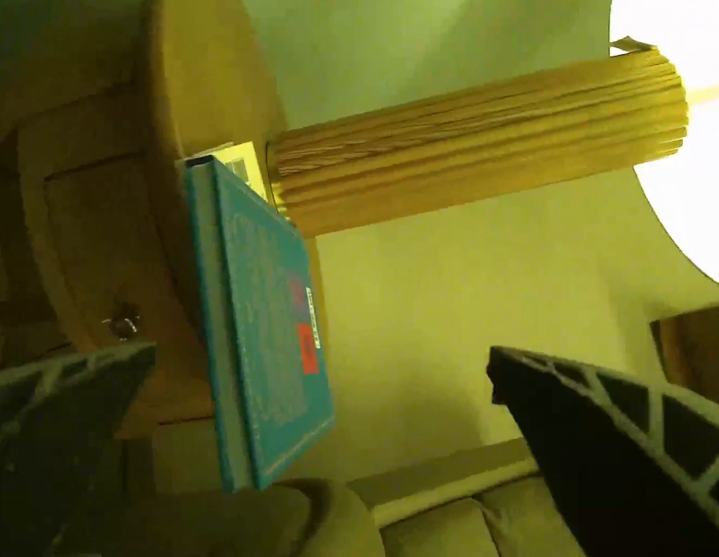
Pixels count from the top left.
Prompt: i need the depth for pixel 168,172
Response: About 302 millimeters from the camera.

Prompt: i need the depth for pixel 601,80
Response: About 492 millimeters from the camera.

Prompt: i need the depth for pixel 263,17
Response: About 768 millimeters from the camera.

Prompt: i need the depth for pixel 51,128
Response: About 330 millimeters from the camera.

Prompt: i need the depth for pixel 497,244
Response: About 1349 millimeters from the camera.

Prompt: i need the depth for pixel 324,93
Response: About 1024 millimeters from the camera.

